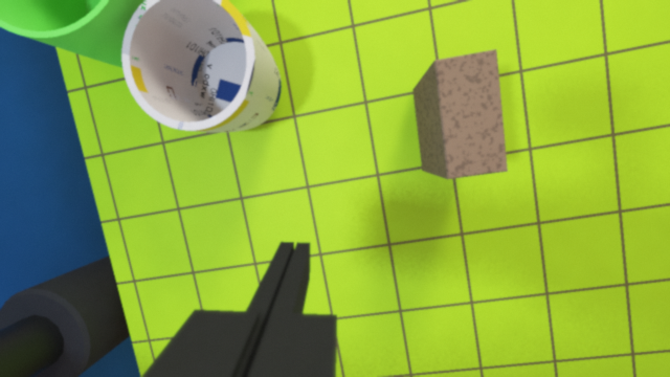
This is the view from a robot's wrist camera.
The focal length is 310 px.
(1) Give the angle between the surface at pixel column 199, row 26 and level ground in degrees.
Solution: 86°
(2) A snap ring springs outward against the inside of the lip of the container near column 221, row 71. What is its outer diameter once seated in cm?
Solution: 6.9 cm
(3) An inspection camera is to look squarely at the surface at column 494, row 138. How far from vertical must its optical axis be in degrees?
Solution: 0°
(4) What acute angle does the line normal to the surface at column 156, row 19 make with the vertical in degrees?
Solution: 90°
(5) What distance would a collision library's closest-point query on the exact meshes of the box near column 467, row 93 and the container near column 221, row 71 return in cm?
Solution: 9.5 cm
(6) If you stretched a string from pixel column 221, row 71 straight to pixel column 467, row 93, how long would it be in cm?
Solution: 17.7 cm
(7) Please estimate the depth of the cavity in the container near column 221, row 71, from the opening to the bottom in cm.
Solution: 6.4 cm
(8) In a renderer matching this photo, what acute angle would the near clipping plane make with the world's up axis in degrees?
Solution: 81°
